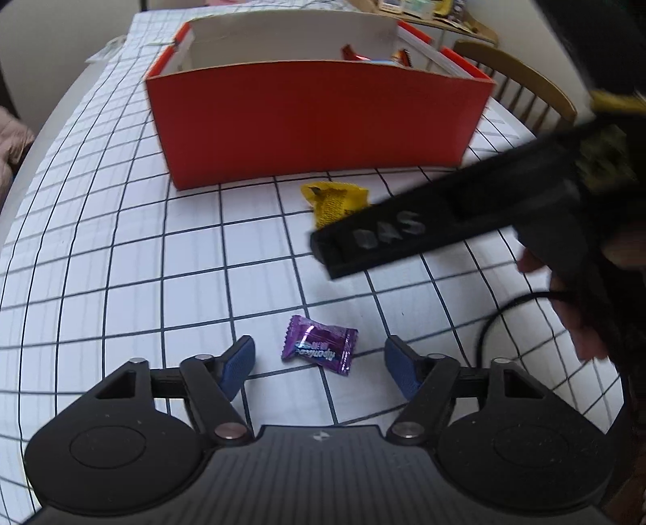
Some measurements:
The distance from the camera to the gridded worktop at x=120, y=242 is 0.203 m.
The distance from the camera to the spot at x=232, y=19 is 0.262 m.
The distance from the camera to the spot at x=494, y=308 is 0.201 m.
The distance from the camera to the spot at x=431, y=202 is 0.086 m.
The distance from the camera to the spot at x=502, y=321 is 0.195 m.
